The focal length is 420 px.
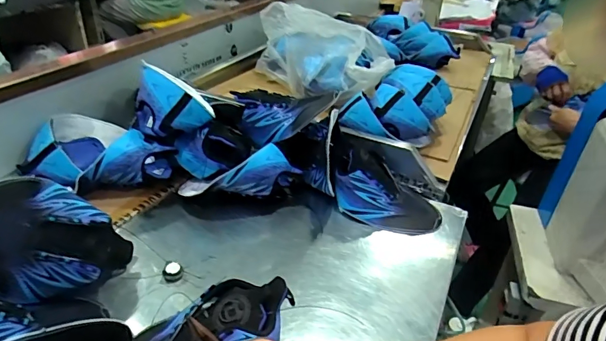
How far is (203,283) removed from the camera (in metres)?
0.59

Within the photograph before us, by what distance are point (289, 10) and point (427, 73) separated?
44.8 centimetres

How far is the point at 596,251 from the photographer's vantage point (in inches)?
31.73

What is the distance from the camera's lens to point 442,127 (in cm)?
101.2

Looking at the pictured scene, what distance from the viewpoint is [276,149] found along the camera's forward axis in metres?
0.74

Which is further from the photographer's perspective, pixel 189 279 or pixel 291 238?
pixel 291 238

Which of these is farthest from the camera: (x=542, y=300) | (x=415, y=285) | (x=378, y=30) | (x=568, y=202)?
(x=378, y=30)

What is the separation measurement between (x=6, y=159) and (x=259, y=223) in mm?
483

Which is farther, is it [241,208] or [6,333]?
[241,208]

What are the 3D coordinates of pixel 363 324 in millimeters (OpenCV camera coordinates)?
(79, 201, 553)

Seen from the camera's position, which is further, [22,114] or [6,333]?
[22,114]

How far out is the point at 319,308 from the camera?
0.56 metres

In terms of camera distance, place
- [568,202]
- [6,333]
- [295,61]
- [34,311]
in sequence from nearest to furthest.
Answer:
[6,333] → [34,311] → [568,202] → [295,61]

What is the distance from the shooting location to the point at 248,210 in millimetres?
734

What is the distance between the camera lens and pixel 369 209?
71.5 cm

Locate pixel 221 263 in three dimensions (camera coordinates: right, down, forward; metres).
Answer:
(-0.118, 0.134, 0.606)

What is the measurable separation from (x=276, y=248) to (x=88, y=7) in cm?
248.4

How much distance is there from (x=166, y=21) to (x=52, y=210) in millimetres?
2425

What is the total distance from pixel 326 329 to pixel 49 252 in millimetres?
354

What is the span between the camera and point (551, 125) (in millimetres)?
1372

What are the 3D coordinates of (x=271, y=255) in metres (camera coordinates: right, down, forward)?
(-0.047, 0.129, 0.642)

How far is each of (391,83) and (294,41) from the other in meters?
0.37

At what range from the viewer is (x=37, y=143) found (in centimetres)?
72.2
